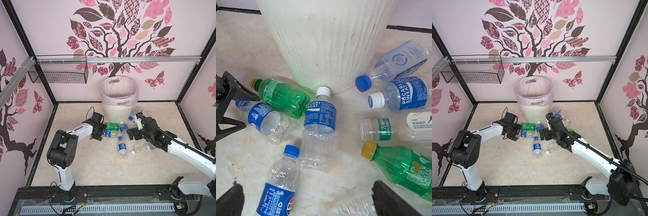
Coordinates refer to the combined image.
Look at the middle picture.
how far left or right do the fingers have to go to be in line with the Pocari bottle at (320, 123)
Answer in centimetres. Answer in a sentence.
To line the gripper up with the Pocari bottle at (320, 123), it needs to move 2.4 cm to the right.
How far do I shift left or right to line up with the larger green bottle at (428, 177) in centimetres? Answer in a sentence.
The left/right gap between the gripper fingers and the larger green bottle at (428, 177) measures 17.1 cm to the right.
Need depth of the larger green bottle at (428, 177) from the camera. Answer in centimetres. Answer in a sentence.
The z-distance from the camera to the larger green bottle at (428, 177) is 18.8 cm.
Along the direction of approach, how far does the Pocari bottle at (320, 123) lie ahead of the tips in centimetres? Answer in a sentence.
In the pointing direction, the distance still to close between the jaws and the Pocari bottle at (320, 123) is 14.7 cm.
